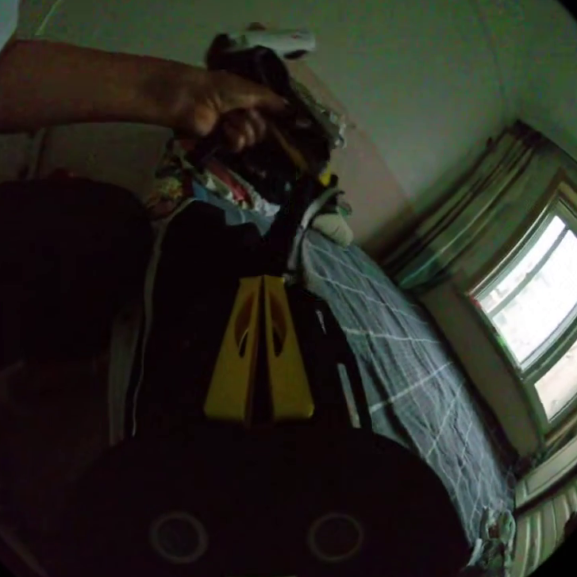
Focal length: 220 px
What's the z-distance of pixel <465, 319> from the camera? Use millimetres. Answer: 1765mm, roughly.
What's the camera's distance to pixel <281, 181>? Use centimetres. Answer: 66.2cm from the camera.
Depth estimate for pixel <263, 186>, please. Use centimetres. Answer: Looks like 68.0cm.
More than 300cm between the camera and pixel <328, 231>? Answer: no
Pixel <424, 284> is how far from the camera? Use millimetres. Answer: The depth is 2049mm.
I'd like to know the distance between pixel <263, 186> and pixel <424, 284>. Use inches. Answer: I get 79.3in.
